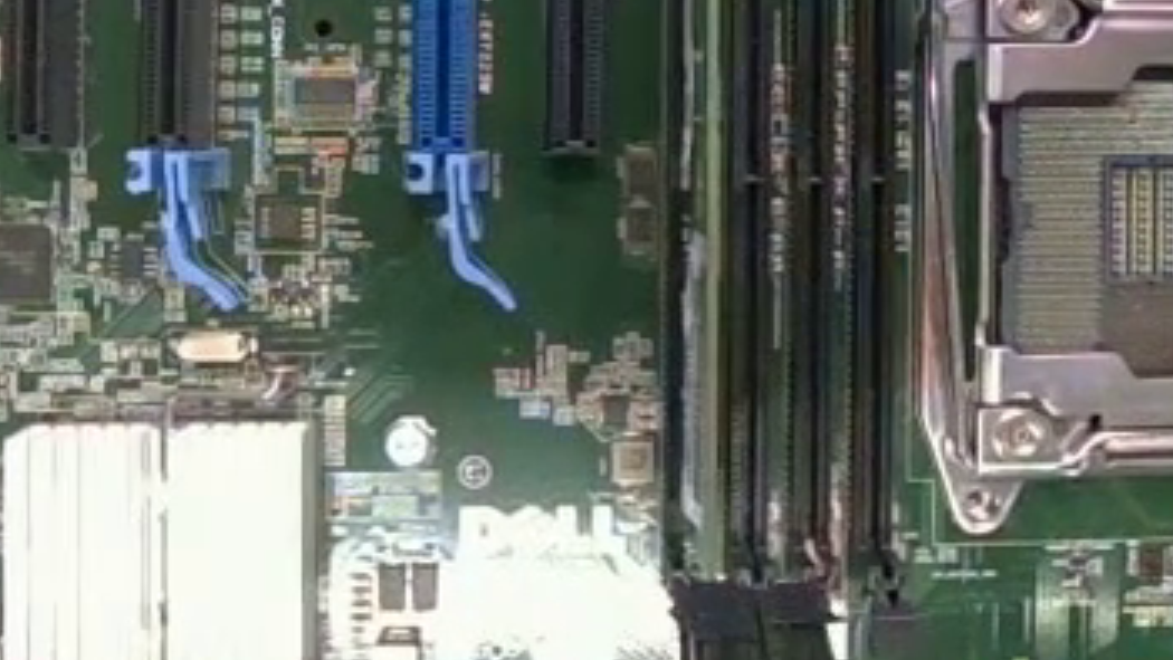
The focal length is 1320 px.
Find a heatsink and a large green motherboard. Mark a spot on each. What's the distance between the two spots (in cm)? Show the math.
Heatsink: at (152, 541), depth ≈ 19.9 cm
Large green motherboard: at (517, 470), depth ≈ 21.3 cm
Offset across the image ≈ 5.4 cm
Depth offset = 21.3 - 19.9 = 1.4 cm
Straight-line distance = √(offset across the image² + depth offset²) = √(5.4² + 1.4²) = 5.6 cm
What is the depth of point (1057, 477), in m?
0.220
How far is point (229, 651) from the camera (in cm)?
20.1
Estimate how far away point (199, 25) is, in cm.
20.8
